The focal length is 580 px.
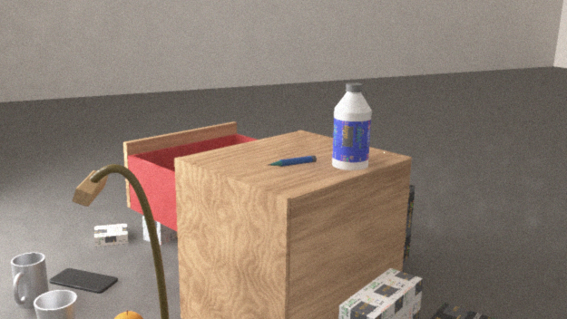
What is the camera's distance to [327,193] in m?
0.99

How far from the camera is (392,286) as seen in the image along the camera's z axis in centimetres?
92.2

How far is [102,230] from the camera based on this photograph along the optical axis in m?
1.59

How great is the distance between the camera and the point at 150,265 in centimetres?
145.3

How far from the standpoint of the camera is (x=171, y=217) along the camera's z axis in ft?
3.98

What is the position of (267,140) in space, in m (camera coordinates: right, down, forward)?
(-0.036, -0.042, 1.277)

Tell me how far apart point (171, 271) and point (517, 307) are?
2.651ft

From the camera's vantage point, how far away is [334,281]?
1056mm

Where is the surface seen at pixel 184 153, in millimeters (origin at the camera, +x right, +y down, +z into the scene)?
(-236, -14, 1395)

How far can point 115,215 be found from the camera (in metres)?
1.77

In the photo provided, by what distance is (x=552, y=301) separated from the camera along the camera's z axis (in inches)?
51.61

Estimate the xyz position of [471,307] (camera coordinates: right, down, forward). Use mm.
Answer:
(416, 329, 1280)

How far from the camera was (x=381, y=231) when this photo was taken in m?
1.14

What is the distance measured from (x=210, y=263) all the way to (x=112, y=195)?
933 millimetres
